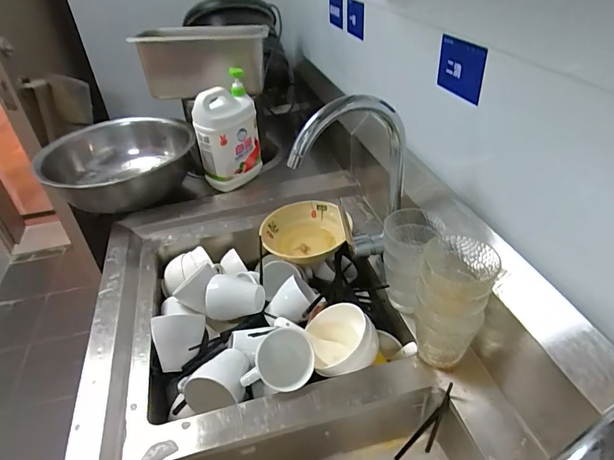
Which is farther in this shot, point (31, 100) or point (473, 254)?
point (31, 100)

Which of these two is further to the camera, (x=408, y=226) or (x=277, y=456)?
(x=408, y=226)

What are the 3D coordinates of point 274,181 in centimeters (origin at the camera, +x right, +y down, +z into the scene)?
(-8.1, -12.1, 104.2)

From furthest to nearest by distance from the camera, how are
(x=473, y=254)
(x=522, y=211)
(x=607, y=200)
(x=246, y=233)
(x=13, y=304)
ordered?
(x=13, y=304) > (x=522, y=211) > (x=607, y=200) > (x=246, y=233) > (x=473, y=254)

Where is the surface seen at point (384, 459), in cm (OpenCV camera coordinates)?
(11.5, 34.4, 62.0)

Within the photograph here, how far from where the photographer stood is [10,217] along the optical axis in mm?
2083

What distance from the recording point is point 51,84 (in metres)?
1.16

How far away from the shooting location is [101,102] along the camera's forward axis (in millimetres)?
1631

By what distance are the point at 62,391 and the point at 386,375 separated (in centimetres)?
149.1

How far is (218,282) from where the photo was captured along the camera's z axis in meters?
0.74

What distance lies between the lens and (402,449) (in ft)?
2.02

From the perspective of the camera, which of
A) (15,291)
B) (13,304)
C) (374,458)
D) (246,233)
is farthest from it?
(15,291)

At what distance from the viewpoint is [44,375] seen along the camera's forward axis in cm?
160.7

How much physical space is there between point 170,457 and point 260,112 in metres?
1.12

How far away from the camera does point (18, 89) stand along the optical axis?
113.9 cm

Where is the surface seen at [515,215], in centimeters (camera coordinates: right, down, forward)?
(59.8, -4.1, 118.7)

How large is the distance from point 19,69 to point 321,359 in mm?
1101

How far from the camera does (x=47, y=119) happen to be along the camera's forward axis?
46.70 inches

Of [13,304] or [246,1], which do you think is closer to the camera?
[246,1]

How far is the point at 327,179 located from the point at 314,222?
0.468ft

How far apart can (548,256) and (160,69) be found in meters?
1.11

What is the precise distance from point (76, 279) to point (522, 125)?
2.13m

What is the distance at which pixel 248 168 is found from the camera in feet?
3.35
